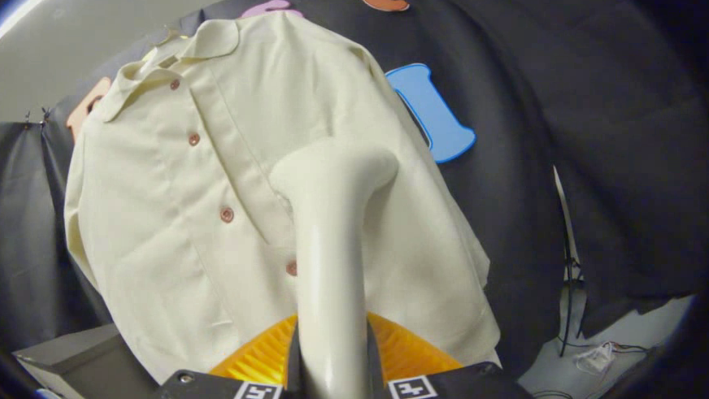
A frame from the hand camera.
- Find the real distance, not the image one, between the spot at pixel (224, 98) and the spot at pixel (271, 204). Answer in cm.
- 15.1 cm
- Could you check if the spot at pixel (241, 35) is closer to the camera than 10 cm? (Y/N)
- N
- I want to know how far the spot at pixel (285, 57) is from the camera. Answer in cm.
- 26.5 cm
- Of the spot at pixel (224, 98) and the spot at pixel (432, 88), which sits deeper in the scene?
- the spot at pixel (432, 88)
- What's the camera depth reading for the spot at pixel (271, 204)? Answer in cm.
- 22.9 cm
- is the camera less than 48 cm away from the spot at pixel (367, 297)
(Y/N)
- Y
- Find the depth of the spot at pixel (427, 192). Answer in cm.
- 23.3 cm
